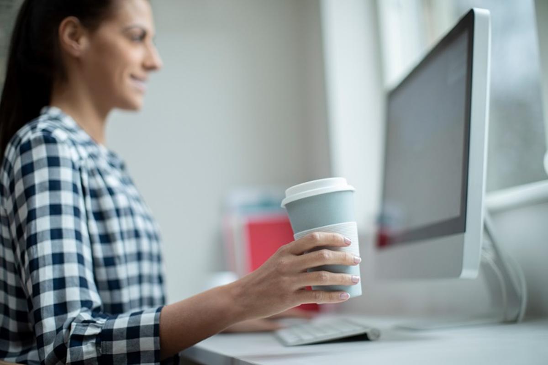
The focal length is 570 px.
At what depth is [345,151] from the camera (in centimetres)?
214

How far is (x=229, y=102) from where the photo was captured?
2334 millimetres

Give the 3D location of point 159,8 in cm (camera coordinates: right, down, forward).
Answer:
(-45, -68, 226)

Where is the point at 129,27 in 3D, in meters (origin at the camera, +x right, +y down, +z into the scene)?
(-0.32, -0.35, 1.28)

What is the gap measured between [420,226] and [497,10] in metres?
0.75

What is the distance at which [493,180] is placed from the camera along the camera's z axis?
5.13 ft

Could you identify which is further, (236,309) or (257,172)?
(257,172)

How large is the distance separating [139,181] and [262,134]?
1.75 ft

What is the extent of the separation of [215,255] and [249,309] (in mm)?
1425

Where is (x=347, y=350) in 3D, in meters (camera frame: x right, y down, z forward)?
(0.11, 0.26, 0.88)

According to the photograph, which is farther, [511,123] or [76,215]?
[511,123]

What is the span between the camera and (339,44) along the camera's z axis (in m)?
2.19

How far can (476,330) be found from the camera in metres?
1.02

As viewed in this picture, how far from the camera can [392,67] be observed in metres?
2.17

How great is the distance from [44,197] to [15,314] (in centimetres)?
22

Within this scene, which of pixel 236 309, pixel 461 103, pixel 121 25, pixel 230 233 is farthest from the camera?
pixel 230 233

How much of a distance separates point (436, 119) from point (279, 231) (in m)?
1.07

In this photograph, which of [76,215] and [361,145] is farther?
[361,145]

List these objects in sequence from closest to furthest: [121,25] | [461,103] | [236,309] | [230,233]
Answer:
[236,309] → [461,103] → [121,25] → [230,233]

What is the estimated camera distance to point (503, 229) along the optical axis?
1298mm

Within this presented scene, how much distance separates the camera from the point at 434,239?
1091 mm

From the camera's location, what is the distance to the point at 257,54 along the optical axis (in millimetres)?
2387

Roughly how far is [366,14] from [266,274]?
1.67 m
